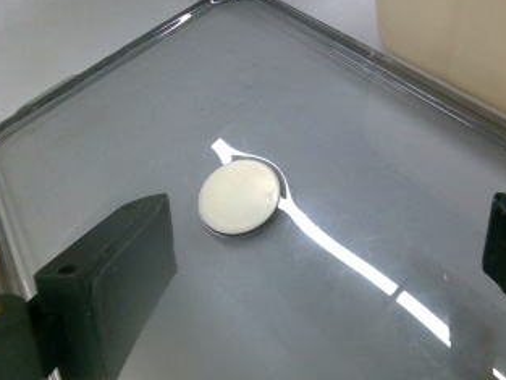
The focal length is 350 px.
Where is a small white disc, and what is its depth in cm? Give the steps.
Pixel: (241, 188)
Edges: (199, 197), (278, 197)
Apparent size = 278 - 199 = 79 px
Actual size ~ 3.5 cm
Depth = focal length * actual size / apparent size = 350 * 3.5 / 79 = 15.5 cm
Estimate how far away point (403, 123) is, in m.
0.159
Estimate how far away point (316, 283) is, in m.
0.128
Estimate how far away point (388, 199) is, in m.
0.141
